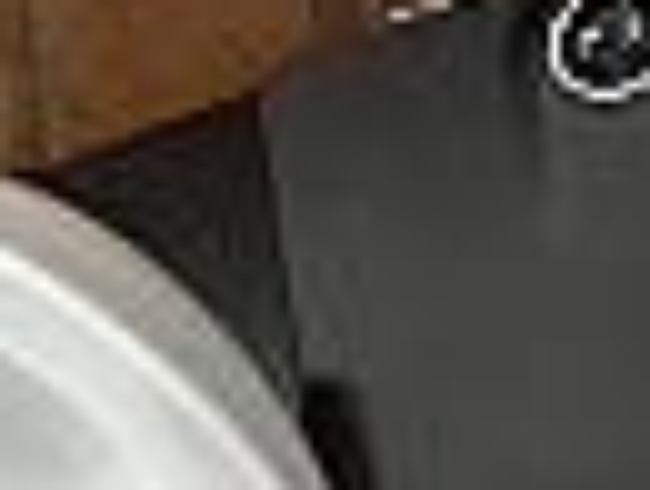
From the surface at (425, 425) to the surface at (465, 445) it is 0.020m.
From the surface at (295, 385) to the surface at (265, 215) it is 0.106m.
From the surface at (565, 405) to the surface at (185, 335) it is 0.335m.
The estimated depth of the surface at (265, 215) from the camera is 0.518m.
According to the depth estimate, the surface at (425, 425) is 0.438m from the camera.
